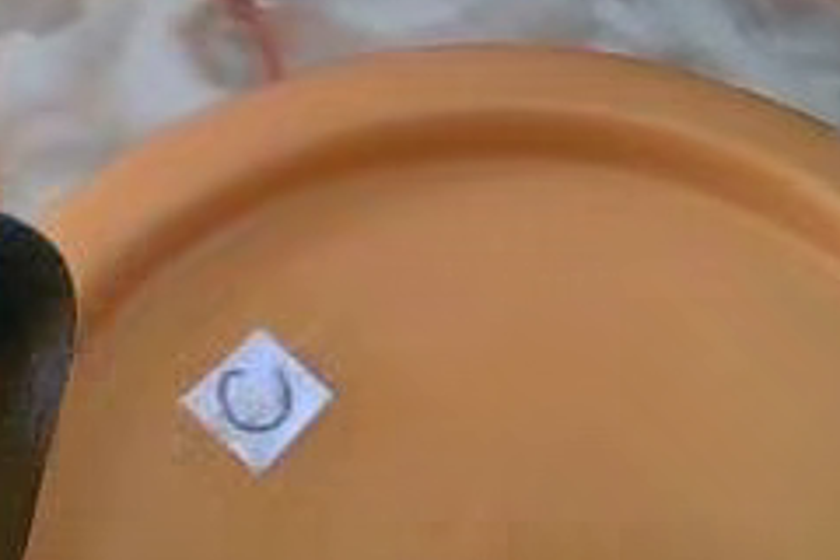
> What would you say the width of the small white sticker at (x=257, y=404) is?
1.2 cm.
> Find the depth of the small white sticker at (x=257, y=404).
14.6 cm.
